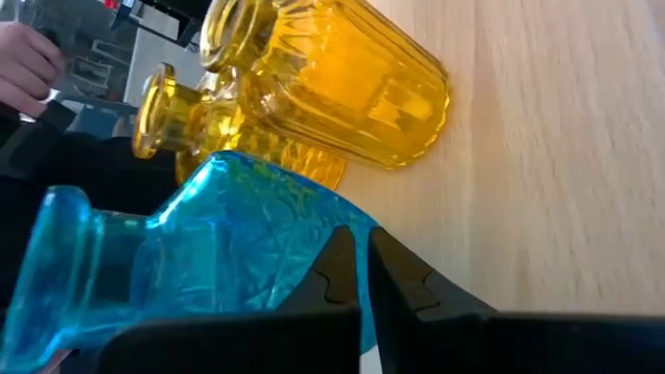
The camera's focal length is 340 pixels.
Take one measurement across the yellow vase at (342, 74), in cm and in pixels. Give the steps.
True size ≈ 10.9 cm
Edge pixels: (203, 23), (445, 112)
Size in pixels = sqrt((445 - 203)^2 + (112 - 23)^2) = 258 px
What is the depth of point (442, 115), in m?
0.156
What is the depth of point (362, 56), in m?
0.128
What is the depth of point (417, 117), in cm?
15.0
